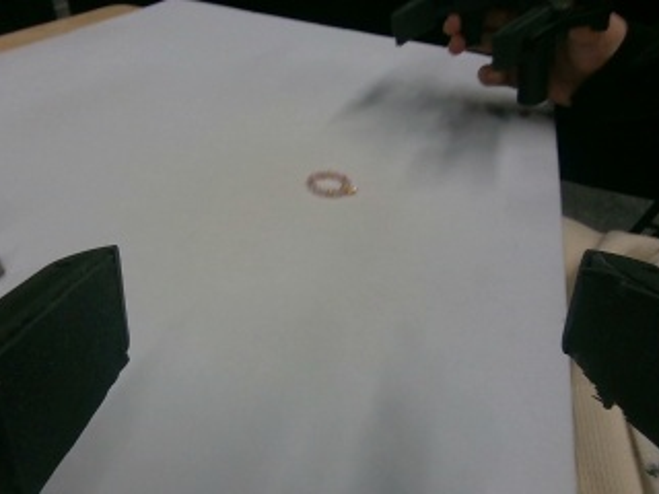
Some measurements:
Q: Roughly how much farther back than the point at (491,427) is the point at (264,157)? Give it in inches.
A: Depth-wise, the point at (264,157) exceeds the point at (491,427) by 5.3 in.
Q: Who's closer to the camera, the point at (81,451) or the point at (23,106)?
A: In this photo, of the point at (81,451) and the point at (23,106), the one closer to the camera is the point at (81,451).
Q: Is the point at (497,414) out past 11 in from the camera? (yes/no)
A: No.
Q: From where this photo was taken, how far away is the point at (495,276)? Give it in inches.
A: Seen from the camera, the point at (495,276) lies at a depth of 9.7 in.
Q: how far is it the point at (81,451) to the point at (495,276)
Give it in inches.
A: The straight-line distance between the point at (81,451) and the point at (495,276) is 8.2 in.
Q: does the point at (373,167) sit further than 30 in away from the lens
(yes/no)
A: No.
Q: how far is the point at (264,157) from the point at (23,106) in real life
Give it in inches.
A: Measured in 3D, the distance from the point at (23,106) to the point at (264,157) is 7.8 in.
